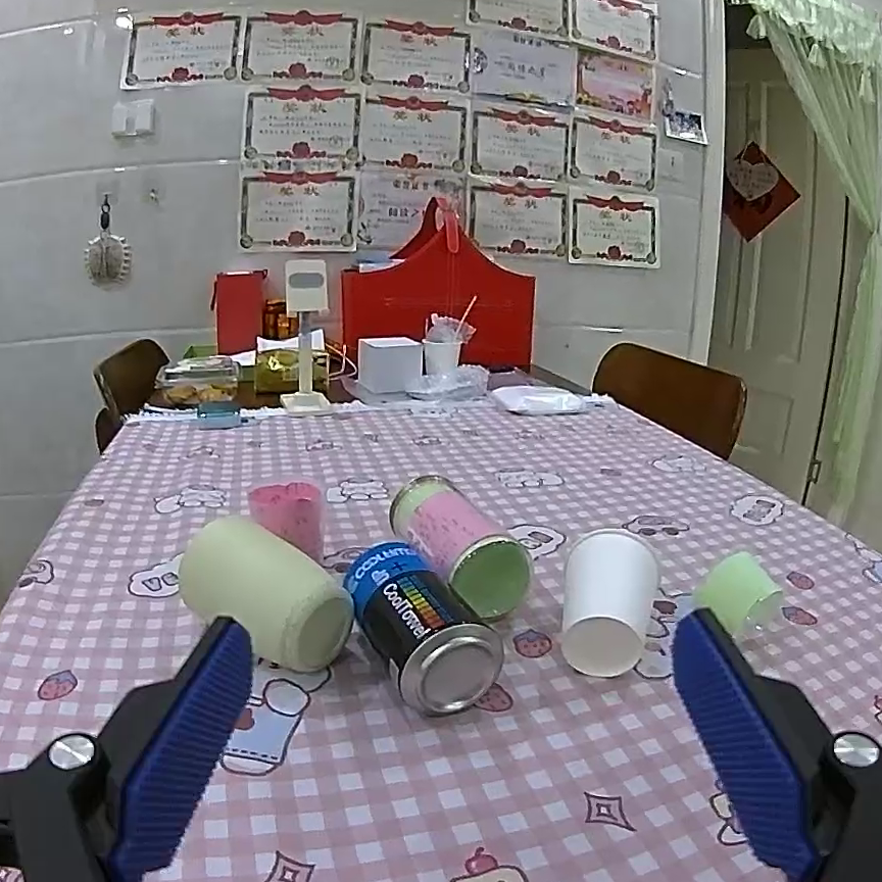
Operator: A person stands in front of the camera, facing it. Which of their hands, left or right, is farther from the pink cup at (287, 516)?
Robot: left
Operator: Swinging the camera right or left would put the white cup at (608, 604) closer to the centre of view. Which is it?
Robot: right
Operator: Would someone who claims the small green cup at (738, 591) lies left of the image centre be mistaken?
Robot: yes
